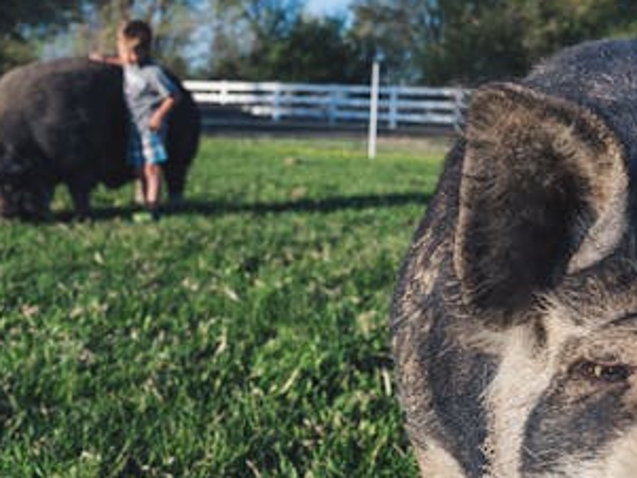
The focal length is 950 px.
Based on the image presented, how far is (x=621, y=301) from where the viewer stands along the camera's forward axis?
72.4 inches

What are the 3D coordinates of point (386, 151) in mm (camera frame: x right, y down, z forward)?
(1608, -2060, 22297)

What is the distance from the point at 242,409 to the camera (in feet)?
12.3

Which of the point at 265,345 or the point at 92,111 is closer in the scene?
the point at 265,345

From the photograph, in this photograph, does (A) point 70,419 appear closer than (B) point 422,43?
Yes

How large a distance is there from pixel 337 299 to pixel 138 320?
3.94 ft

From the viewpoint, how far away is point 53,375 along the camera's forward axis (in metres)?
4.09

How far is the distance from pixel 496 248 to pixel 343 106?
28.9 metres

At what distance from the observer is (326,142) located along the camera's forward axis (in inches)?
960

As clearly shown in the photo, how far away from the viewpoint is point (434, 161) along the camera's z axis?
20021 mm

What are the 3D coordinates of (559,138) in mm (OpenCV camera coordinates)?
(464, -193, 1808)

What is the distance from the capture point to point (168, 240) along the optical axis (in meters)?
7.56

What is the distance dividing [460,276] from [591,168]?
13.3 inches

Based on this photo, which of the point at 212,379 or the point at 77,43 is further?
the point at 77,43

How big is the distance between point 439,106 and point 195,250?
1925 cm

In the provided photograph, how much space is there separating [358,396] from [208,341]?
1013 millimetres

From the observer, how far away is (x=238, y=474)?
3.21 meters

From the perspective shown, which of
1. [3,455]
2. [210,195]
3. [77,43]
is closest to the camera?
[3,455]

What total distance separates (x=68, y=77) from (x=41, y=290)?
4.38m

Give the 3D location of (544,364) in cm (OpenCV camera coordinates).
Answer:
(47, 26, 194)

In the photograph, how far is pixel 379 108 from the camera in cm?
2814

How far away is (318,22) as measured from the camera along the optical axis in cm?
4694

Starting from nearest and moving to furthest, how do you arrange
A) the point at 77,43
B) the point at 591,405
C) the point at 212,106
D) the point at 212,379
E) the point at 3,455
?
the point at 591,405, the point at 3,455, the point at 212,379, the point at 212,106, the point at 77,43
